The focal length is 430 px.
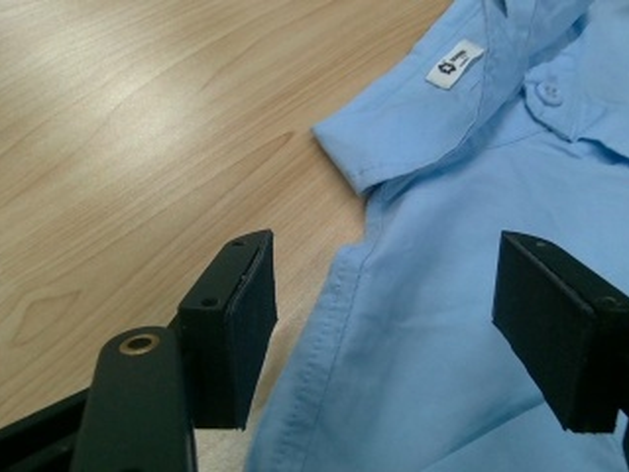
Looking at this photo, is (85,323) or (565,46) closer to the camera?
(85,323)

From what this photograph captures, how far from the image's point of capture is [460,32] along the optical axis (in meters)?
0.187

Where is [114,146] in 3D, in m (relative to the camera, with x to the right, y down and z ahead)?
(-0.075, -0.034, 0.168)

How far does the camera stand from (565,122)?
0.155m

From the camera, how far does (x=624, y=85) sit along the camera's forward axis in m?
0.166

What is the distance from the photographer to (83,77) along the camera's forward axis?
7.51 inches

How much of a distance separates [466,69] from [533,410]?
0.134 meters

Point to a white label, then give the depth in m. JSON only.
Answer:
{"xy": [453, 63], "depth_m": 0.176}

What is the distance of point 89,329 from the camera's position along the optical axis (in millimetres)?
130

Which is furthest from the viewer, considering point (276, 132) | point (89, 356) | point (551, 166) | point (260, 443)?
point (276, 132)

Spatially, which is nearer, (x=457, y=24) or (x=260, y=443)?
(x=260, y=443)

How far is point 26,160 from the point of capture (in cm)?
16.7

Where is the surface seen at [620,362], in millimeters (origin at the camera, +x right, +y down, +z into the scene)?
(49, 20, 64)

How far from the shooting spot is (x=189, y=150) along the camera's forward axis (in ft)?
0.542

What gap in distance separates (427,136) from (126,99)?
12.4 cm

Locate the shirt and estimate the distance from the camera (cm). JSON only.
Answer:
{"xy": [569, 177], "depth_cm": 14.3}

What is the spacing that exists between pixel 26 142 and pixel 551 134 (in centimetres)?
20.0

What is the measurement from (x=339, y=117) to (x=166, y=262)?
0.082 meters

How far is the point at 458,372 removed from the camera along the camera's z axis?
0.364ft
